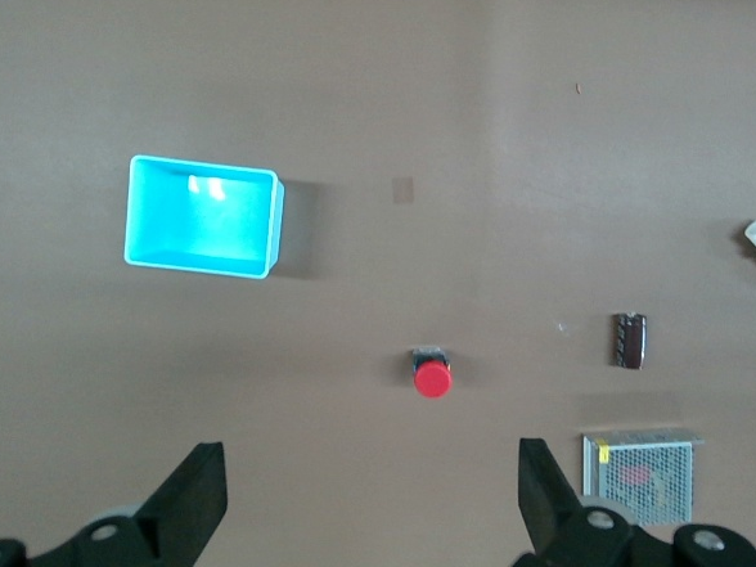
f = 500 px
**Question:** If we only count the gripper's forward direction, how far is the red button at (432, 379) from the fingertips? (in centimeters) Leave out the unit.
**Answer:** 34.8

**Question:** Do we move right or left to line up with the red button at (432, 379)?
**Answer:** right

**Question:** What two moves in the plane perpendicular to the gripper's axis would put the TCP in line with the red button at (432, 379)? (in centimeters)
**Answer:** 3.7 right; 8.9 down

